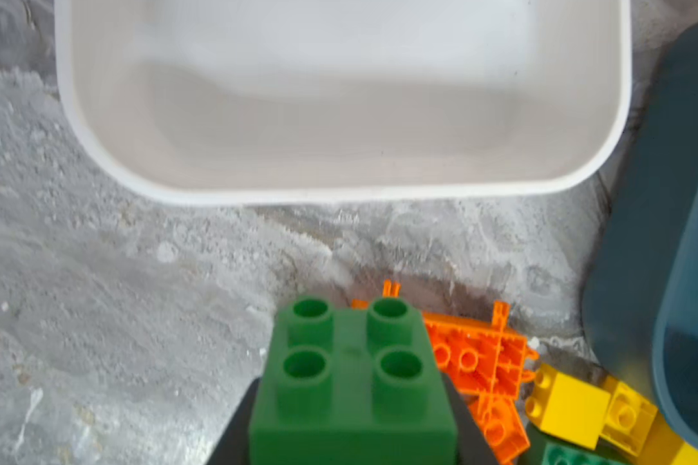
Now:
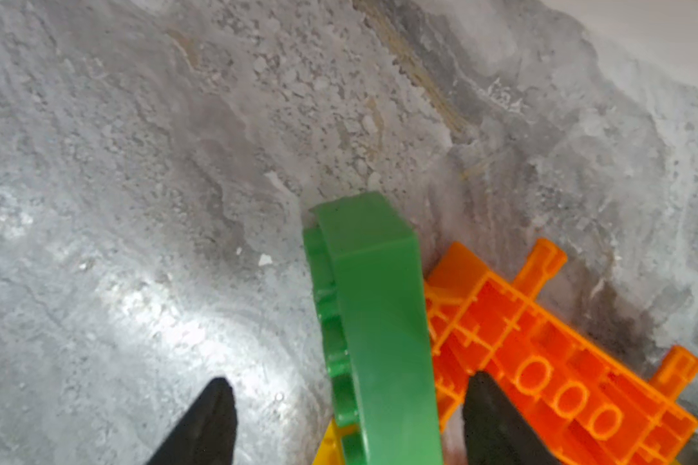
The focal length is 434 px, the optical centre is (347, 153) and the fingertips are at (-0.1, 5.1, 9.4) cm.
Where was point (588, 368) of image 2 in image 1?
[444, 334]
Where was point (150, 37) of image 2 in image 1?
[173, 272]
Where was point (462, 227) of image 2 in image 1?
[357, 289]
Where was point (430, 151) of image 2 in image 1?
[322, 260]
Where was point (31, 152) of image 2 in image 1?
[138, 347]
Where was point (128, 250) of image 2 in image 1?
[195, 375]
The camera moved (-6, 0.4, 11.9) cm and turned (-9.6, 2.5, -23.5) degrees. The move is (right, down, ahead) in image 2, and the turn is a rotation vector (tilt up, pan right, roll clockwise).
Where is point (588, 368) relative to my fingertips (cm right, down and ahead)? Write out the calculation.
Same point in image 1: (444, 334)
Lens distortion: small
Corrected for the turn = (444, 334) rotated by (9.6, -2.5, 23.5) degrees = (359, 273)
Disparity in x = 359 − 588 = -229 px
Pixels from centre = 359 − 347 = 12 px
Depth = (focal length × move right − pixels from centre × move ahead) / disparity = (434 × (-6) − 12 × 11.9) / (-229) = (-2604 − 142.8) / (-229) = -2746.8 / (-229) = 12.0 cm
Right of the camera ≈ 6.7 cm
Down from the camera ≈ 5.6 cm
From the fingertips = (right, down, depth) − fingertips = (6.7, 5.6, 12.0) − (-0.1, 5.1, 9.4) = (6.8, 0.5, 2.6) cm
Between the fingers? no
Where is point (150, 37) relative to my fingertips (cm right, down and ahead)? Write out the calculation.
Same point in image 1: (173, 272)
Lens distortion: small, but non-square pixels can throw off triangulation
Depth by eye ≈ 10.3 cm
Right of the camera ≈ -4.7 cm
Down from the camera ≈ -2.6 cm
From the fingertips = (right, down, depth) − fingertips = (-4.7, -2.6, 10.3) − (-0.1, 5.1, 9.4) = (-4.6, -7.7, 0.9) cm
Between the fingers? no
